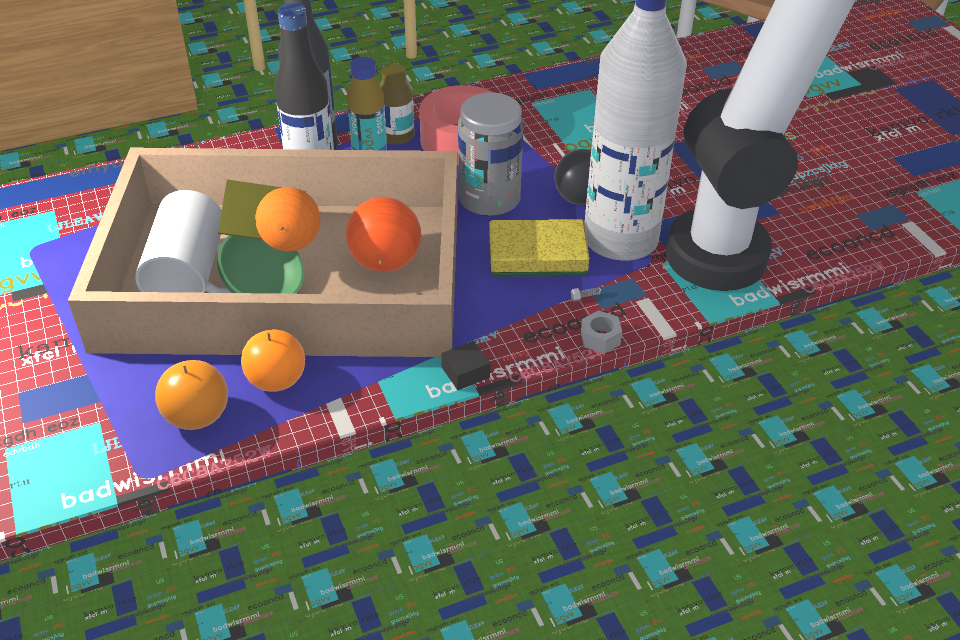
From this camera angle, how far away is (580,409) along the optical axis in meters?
1.905

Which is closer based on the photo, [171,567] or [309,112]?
[309,112]

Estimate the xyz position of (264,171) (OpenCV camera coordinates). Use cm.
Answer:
(-25.2, -17.3, 126.9)

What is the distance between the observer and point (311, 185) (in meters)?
1.283

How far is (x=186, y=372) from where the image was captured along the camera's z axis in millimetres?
1024

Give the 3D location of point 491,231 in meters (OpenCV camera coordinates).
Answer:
(0.013, -0.101, 1.235)

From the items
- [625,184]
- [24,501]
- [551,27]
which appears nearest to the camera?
[24,501]

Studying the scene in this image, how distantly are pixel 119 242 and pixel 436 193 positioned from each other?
14.29 inches

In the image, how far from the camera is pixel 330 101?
52.85 inches

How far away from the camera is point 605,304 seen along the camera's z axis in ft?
3.900

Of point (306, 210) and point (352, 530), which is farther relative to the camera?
point (352, 530)

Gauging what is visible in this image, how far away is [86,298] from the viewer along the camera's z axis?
1079 mm

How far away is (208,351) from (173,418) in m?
0.119

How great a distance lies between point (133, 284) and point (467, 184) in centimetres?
39.3

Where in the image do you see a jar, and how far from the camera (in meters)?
[490,154], 1.228 meters

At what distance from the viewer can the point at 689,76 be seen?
152.5 centimetres

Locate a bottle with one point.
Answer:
[366,107]

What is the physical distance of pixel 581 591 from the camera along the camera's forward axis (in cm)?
164.4

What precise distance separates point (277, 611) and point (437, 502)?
0.306 m
